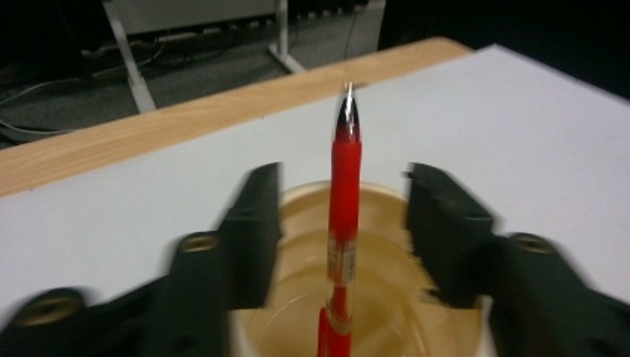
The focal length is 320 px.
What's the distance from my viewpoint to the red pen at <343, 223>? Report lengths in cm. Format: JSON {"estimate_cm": 9.1}
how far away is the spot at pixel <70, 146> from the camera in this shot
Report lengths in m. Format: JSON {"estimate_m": 0.314}
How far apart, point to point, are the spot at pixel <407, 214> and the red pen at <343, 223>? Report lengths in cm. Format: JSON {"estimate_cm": 2.3}
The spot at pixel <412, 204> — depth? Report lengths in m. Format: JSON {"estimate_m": 0.098}
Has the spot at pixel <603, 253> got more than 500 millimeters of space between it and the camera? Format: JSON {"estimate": false}
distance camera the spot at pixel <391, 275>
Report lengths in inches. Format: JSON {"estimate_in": 6.4}
